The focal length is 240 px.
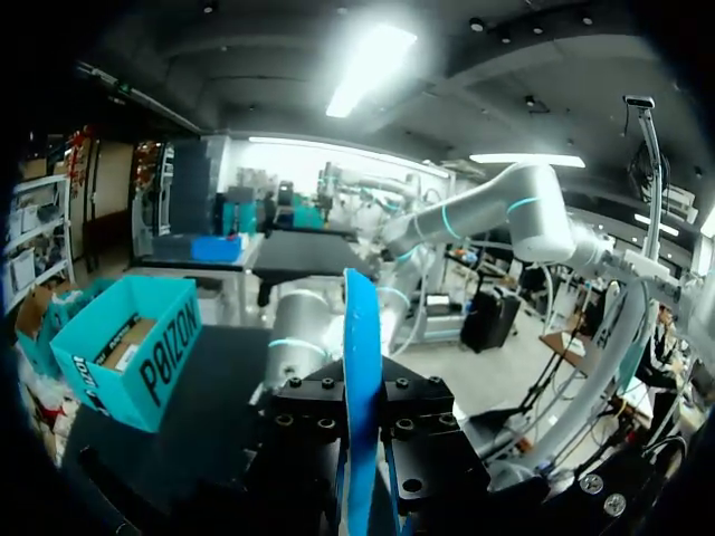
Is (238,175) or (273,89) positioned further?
(238,175)

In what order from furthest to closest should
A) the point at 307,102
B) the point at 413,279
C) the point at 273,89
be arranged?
the point at 307,102, the point at 273,89, the point at 413,279

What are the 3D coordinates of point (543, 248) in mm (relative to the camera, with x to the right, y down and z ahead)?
(312, -45, 320)

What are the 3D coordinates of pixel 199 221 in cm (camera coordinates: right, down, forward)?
(-132.5, -42.6, 154.7)

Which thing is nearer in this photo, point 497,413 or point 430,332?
point 497,413

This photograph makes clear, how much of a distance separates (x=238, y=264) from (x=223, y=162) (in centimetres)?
393.2

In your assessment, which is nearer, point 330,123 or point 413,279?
point 413,279

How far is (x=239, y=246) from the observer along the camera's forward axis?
139.8cm

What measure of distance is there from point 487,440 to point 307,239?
2.05 m

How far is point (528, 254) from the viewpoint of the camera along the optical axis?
34.9cm

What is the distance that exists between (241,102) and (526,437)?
18.771ft

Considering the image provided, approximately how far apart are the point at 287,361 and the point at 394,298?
355mm

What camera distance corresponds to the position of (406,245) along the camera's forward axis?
0.65 m

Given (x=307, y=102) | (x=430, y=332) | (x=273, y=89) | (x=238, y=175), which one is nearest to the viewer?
(x=430, y=332)

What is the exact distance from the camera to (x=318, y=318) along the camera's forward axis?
41.2 centimetres

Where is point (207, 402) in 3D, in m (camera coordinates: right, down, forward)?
(-0.323, 0.266, 0.356)

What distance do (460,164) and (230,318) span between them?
201.34 inches

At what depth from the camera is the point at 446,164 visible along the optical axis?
180.74 inches

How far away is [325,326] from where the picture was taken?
0.41 metres

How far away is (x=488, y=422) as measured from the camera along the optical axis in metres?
0.81

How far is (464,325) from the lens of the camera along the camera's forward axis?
6.671 feet

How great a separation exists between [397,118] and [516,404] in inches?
172.52

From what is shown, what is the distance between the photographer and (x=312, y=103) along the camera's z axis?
327.1 cm
